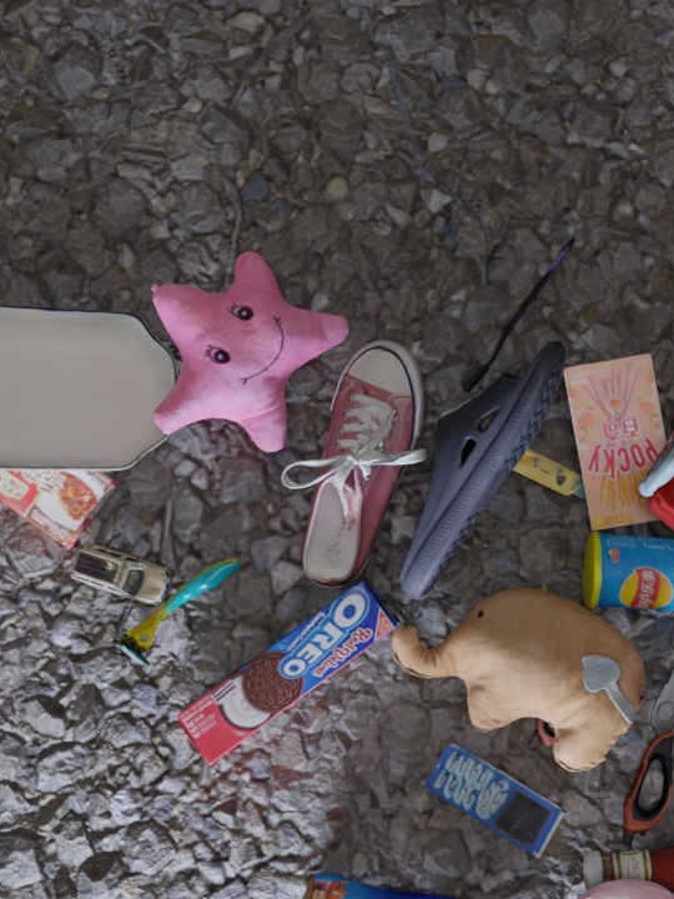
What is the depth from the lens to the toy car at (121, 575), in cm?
105.4
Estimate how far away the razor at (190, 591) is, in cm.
105.5
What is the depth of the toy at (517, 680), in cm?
103.4
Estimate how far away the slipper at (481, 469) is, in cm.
103.8
